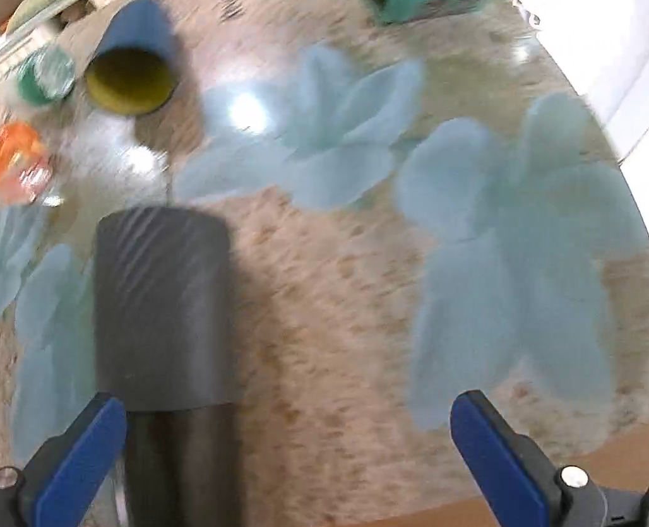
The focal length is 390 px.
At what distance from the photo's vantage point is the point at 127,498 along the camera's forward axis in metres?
0.15

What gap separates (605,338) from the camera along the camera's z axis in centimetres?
19.0

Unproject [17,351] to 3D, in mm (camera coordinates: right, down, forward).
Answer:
(-257, 71, 244)

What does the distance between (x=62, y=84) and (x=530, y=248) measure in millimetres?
456

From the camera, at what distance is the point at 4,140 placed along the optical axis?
0.833ft

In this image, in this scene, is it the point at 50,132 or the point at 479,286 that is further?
the point at 50,132

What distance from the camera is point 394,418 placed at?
0.647 feet

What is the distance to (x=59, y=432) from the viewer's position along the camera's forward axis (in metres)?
0.22

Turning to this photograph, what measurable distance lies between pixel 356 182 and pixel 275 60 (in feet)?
0.45

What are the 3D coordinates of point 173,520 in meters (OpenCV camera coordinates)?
(-0.071, 0.125, 0.148)

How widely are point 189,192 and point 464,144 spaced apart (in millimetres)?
192

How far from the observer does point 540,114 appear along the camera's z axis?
239 millimetres

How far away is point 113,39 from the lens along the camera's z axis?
0.24m

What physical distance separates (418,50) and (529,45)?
105 millimetres

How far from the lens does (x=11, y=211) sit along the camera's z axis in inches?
11.41

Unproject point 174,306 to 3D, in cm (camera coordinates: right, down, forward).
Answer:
(-7.1, 2.0, 17.5)

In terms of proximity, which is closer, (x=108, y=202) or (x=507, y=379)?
(x=507, y=379)

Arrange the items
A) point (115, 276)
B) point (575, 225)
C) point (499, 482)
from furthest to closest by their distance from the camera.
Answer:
point (575, 225) > point (115, 276) > point (499, 482)

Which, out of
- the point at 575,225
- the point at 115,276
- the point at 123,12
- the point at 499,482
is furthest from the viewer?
the point at 123,12

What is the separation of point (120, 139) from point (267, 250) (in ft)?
0.58

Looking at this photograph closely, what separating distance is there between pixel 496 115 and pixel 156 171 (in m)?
0.25

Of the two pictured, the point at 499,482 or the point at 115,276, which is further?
the point at 115,276

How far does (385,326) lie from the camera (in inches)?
8.39
